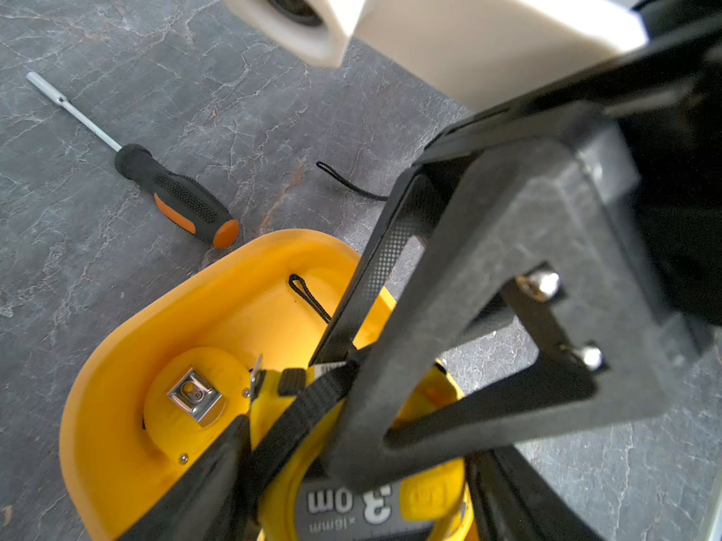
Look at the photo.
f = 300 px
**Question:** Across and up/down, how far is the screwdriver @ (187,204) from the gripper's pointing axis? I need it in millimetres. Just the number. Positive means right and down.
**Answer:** [-113, -29]

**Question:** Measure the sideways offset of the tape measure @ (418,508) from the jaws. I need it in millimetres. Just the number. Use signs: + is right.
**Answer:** 17

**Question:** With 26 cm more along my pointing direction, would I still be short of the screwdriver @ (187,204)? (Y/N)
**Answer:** N

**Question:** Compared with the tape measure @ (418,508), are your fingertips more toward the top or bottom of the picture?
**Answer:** top

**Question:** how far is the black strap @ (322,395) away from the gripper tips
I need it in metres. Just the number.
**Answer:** 0.026

